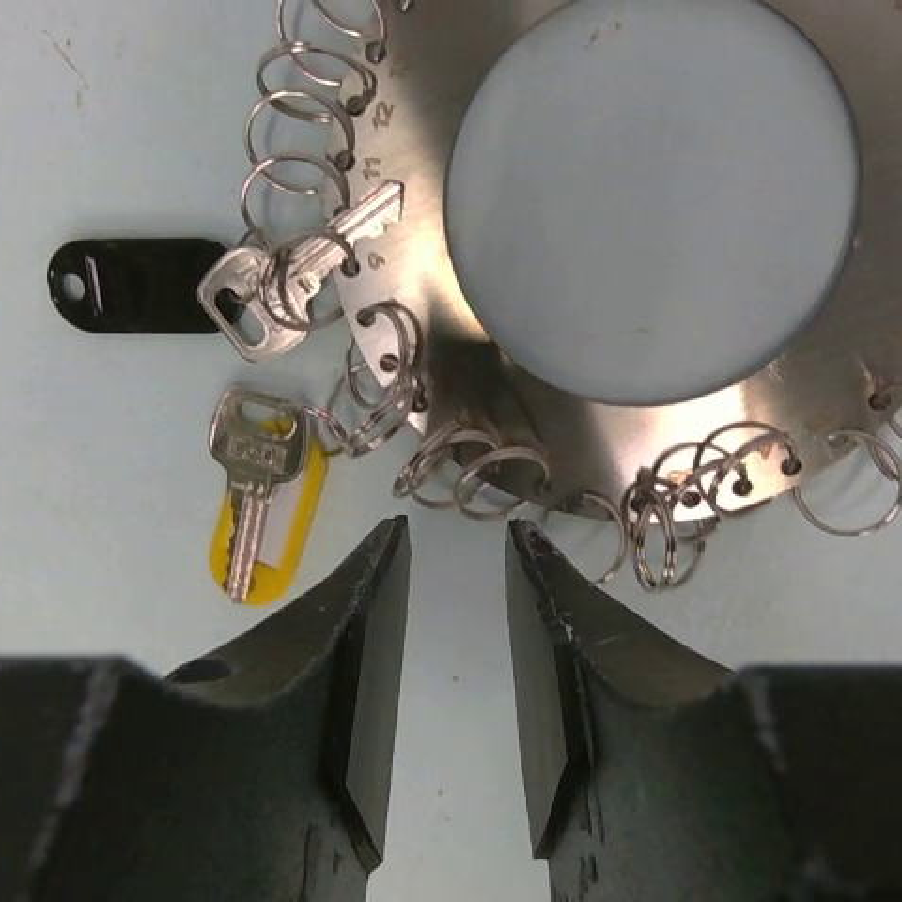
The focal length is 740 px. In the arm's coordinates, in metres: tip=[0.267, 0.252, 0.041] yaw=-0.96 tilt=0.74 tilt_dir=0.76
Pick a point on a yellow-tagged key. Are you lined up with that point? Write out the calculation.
Yellow-tagged key: at (258, 498)
Where the gripper would land, going straight down: (472, 510)
Gap right in the picture ≈ -0.052 m
Gap up in the picture ≈ 0.003 m
Picture right, in the arm's axes = (cos(yaw), sin(yaw)) = (cos(-0.96), sin(-0.96)) = (0.574, -0.819)
Picture up, in the arm's axes = (-sin(yaw), cos(yaw)) = (0.819, 0.574)
Move = gap right · picture right + gap up · picture up = -0.052 · (0.574, -0.819) + 0.003 · (0.819, 0.574) = (-0.027, 0.044) m
New position = tip + move = (0.267, 0.252) + (-0.027, 0.044) = (0.240, 0.296) m
Distance to move = √((-0.027)² + 0.044²) = 0.052 m
Lined up (within 0.02 m)? 0.052 ≥ 0.02, so no
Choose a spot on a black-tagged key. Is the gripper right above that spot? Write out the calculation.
Black-tagged key: at (134, 284)
Where the gripper would land, going straight down: (472, 510)
Gap right in the picture ≈ -0.078 m
Gap up in the picture ≈ 0.053 m
Picture right, in the arm's axes = (cos(yaw), sin(yaw)) = (cos(-0.96), sin(-0.96)) = (0.574, -0.819)
Picture up, in the arm's axes = (-sin(yaw), cos(yaw)) = (0.819, 0.574)
Move = gap right · picture right + gap up · picture up = -0.078 · (0.574, -0.819) + 0.053 · (0.819, 0.574) = (-0.001, 0.094) m
New position = tip + move = (0.267, 0.252) + (-0.001, 0.094) = (0.266, 0.346) m
Distance to move = √((-0.001)² + 0.094²) = 0.094 m
Lined up (within 0.02 m)? 0.094 ≥ 0.02, so no
